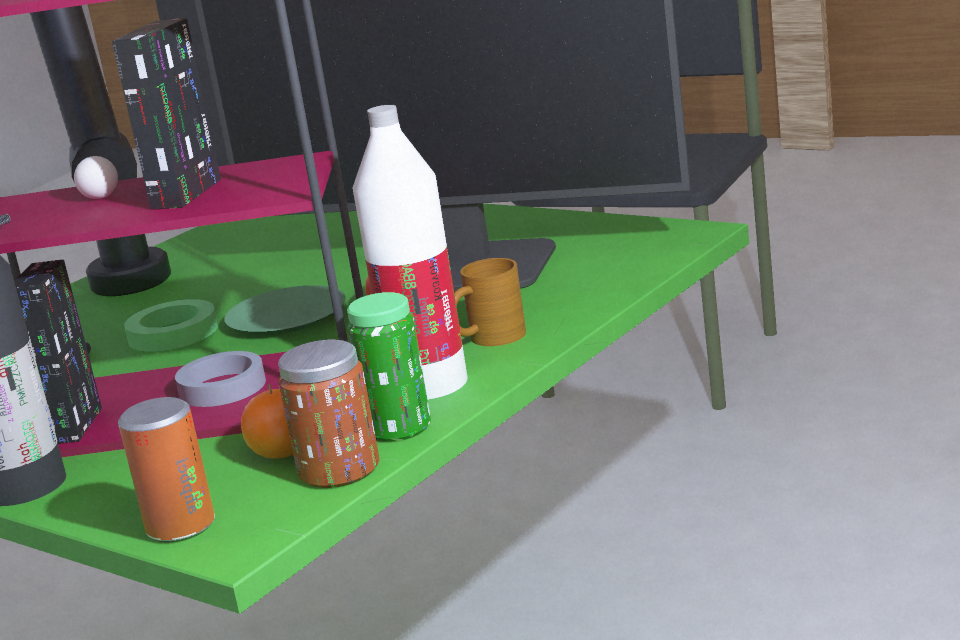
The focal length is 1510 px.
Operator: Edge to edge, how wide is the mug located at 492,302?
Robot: 0.06 m
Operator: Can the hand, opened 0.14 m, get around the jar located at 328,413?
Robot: yes
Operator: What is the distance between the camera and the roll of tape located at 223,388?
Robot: 1.66 m
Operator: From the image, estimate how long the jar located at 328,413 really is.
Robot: 0.14 m
